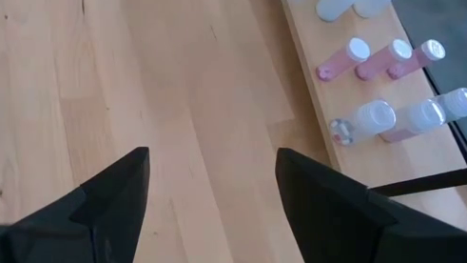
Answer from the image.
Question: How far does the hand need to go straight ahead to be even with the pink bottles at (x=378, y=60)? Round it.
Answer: Approx. 11 inches

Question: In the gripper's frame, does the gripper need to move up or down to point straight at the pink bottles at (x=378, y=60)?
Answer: Down

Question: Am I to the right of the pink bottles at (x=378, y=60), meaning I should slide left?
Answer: Nope

